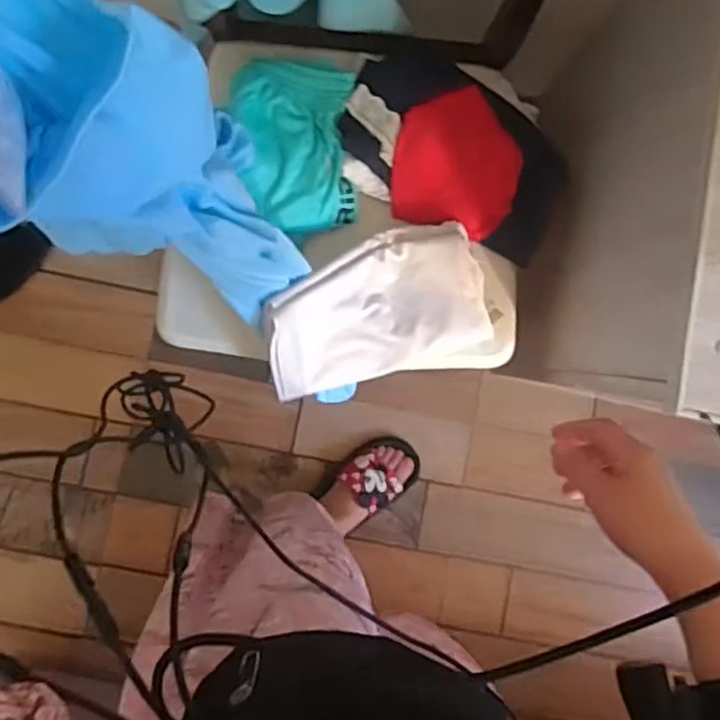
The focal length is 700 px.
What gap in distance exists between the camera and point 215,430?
1.203 meters

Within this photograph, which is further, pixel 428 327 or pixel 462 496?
pixel 462 496

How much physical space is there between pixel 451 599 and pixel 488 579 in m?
0.075

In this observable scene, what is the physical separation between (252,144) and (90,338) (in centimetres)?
65.2

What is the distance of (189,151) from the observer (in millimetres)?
486

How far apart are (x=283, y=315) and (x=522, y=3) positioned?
1.402ft

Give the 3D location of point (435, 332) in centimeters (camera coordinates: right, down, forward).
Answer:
(8.9, -3.4, 82.1)

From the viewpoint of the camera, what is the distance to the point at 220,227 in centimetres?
57.2

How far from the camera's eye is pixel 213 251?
58.0 centimetres

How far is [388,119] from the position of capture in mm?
788

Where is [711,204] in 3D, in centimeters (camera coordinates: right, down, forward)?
(26.5, -11.8, 51.1)

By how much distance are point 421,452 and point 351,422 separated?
0.450 feet

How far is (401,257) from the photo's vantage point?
2.647ft

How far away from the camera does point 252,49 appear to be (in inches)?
32.32

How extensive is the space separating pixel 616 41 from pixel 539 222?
0.833 feet

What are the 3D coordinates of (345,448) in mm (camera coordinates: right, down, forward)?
(-26, 153, 1268)

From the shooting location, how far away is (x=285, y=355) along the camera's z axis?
0.770 meters

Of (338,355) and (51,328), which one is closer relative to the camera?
(338,355)

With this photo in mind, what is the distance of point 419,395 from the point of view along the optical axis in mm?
1267

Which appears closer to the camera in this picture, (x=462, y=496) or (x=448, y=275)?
(x=448, y=275)

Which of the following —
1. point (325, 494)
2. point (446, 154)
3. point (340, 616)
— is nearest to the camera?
point (340, 616)

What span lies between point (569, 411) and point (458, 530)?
0.287 meters

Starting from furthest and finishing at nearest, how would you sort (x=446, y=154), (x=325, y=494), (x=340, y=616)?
(x=325, y=494)
(x=446, y=154)
(x=340, y=616)
